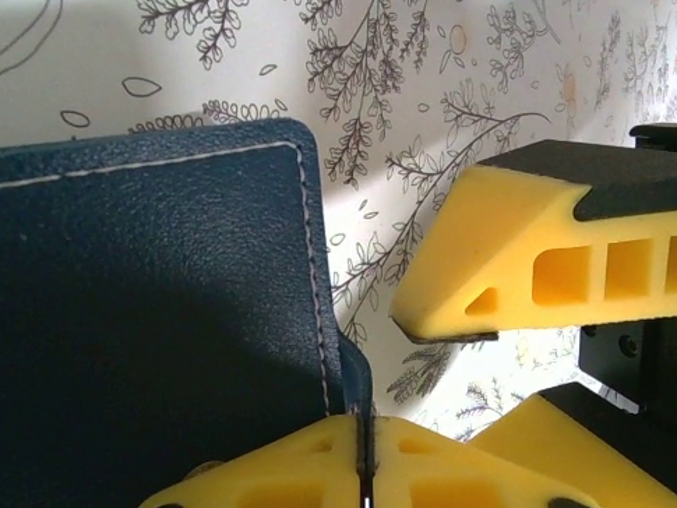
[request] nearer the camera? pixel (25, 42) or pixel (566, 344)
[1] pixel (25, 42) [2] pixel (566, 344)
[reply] 1
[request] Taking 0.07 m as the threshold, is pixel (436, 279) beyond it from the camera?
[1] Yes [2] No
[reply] 1
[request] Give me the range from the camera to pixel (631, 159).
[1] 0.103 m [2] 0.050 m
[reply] 1
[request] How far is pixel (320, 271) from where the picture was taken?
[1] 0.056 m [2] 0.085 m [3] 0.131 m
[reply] 2
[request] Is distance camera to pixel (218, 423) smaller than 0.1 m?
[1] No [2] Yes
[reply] 2
